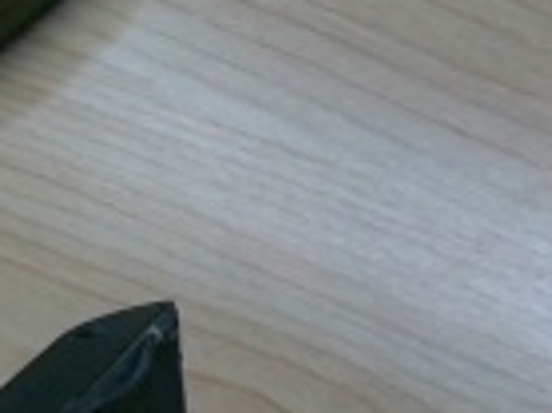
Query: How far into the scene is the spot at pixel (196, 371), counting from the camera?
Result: The camera is 12.8cm from the spot at pixel (196, 371).
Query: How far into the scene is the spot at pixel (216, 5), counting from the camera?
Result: The camera is 15.4cm from the spot at pixel (216, 5).
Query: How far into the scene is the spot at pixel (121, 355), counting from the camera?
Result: The camera is 8.5cm from the spot at pixel (121, 355).
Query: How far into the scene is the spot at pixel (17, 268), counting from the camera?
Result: The camera is 14.3cm from the spot at pixel (17, 268).
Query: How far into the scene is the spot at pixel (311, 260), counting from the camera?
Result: The camera is 13.1cm from the spot at pixel (311, 260).
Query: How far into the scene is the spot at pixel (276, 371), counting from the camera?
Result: The camera is 12.5cm from the spot at pixel (276, 371).
